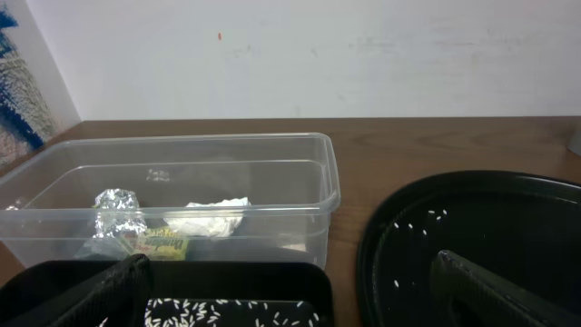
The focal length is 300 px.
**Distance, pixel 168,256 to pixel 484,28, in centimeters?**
About 59.2 cm apart.

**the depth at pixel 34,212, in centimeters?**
24.4 cm or so.

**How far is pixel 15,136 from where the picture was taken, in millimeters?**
That's 518 mm.

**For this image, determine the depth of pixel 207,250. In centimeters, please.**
The camera is 25.8 cm from pixel 207,250.

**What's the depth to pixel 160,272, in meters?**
Close to 0.253 m.

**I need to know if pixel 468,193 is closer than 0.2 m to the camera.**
No

